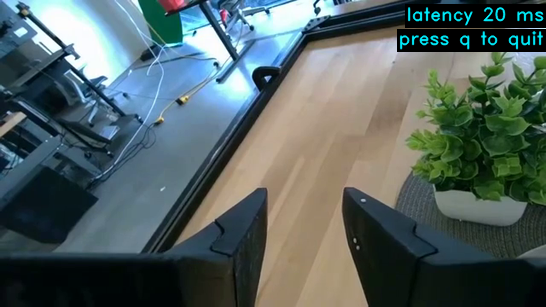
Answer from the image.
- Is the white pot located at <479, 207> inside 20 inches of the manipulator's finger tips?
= Yes
